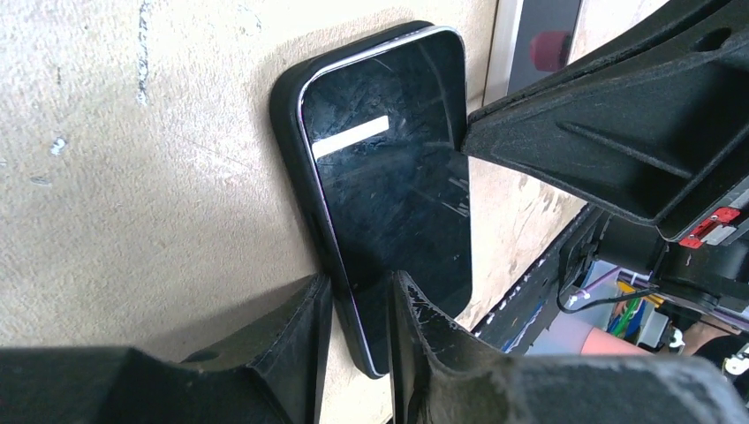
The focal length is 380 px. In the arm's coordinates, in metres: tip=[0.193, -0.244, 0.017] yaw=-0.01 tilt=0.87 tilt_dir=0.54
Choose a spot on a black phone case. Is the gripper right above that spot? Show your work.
Black phone case: at (292, 79)
Where the gripper would land: (360, 279)
Gap right in the picture ≈ -0.022 m
Gap up in the picture ≈ 0.075 m
Picture right, in the arm's axes = (cos(yaw), sin(yaw)) = (cos(-0.01), sin(-0.01)) = (1.000, -0.010)
Picture up, in the arm's axes = (-sin(yaw), cos(yaw)) = (0.010, 1.000)
Move = gap right × picture right + gap up × picture up = -0.022 × (1.000, -0.010) + 0.075 × (0.010, 1.000) = (-0.021, 0.075) m
Goal = tip + move = (0.193, -0.244) + (-0.021, 0.075) = (0.172, -0.169) m
Distance to move = √((-0.021)² + 0.075²) = 0.078 m
Lined up (within 0.02 m)? 0.078 ≥ 0.02, so no
